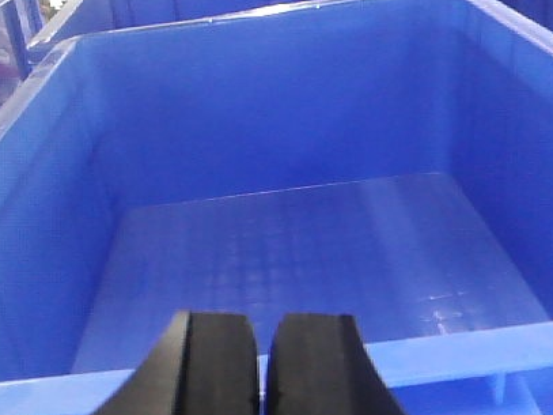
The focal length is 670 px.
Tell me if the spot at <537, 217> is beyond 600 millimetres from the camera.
no

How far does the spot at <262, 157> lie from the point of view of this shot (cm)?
58.6 centimetres

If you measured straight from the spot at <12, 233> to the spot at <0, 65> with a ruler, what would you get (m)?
0.493 metres

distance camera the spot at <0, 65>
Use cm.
77.4 centimetres

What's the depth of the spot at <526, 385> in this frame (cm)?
17.1 centimetres

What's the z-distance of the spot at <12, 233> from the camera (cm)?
35.2 centimetres

